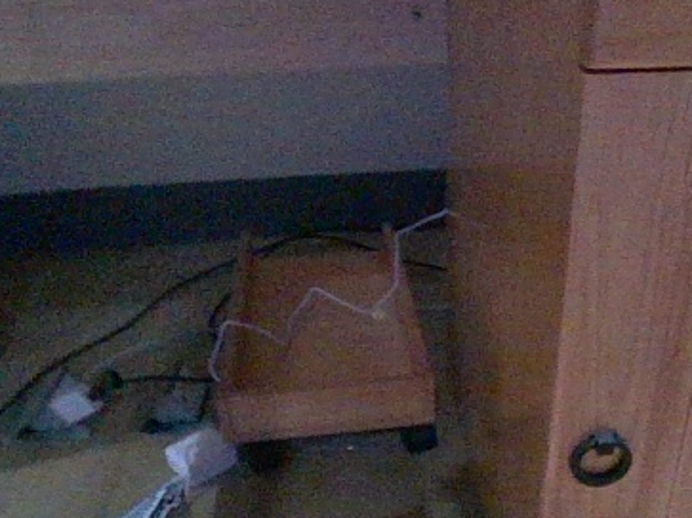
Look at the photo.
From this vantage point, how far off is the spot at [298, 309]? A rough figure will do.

Around 121 cm.

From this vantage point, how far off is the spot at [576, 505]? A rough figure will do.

Around 48 cm.

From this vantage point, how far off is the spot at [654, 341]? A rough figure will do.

Around 42 cm.

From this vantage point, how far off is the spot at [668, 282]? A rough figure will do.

Around 40 cm.

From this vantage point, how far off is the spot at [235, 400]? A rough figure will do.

Around 94 cm.

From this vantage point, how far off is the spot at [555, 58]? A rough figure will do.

Around 40 cm.

